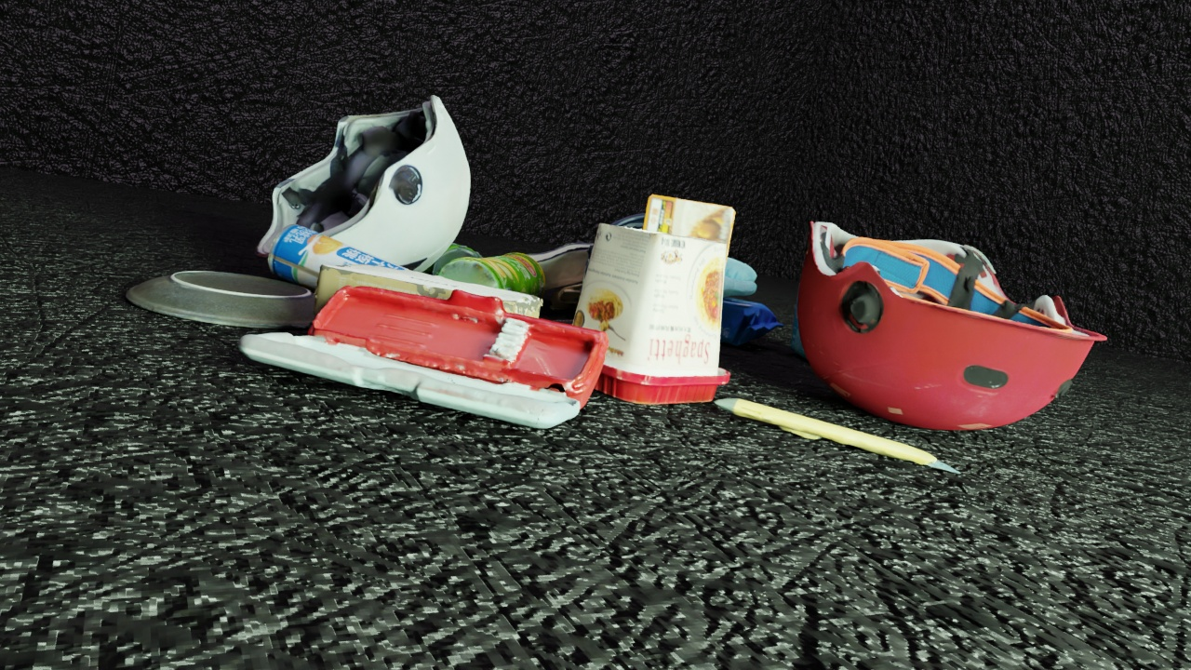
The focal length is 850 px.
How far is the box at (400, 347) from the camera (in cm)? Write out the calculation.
Edges: (242, 336), (577, 415)
Real size ≈ 22.2 cm
Size in the image = √((577 - 242)² + (415 - 336)²) = 344 px
Distance from the camera = focal length · real size / size in the image = 850 · 22.2 / 344 = 54.9 cm
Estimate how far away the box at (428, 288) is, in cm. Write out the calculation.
Edges: (315, 293), (539, 297)
Real size ≈ 17.8 cm
Size in the image = √((539 - 315)² + (297 - 293)²) = 224 px
Distance from the camera = focal length · real size / size in the image = 850 · 17.8 / 224 = 67.5 cm
